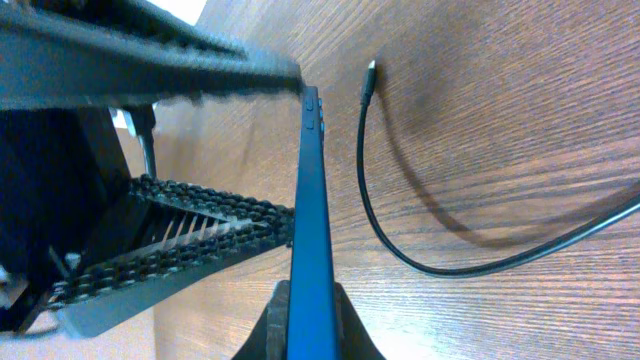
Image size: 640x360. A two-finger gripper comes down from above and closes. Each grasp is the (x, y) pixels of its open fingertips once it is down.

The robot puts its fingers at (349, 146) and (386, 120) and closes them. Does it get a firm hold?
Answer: Yes

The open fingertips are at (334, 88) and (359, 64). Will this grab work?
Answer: No

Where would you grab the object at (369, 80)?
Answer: [[353, 177], [383, 161]]

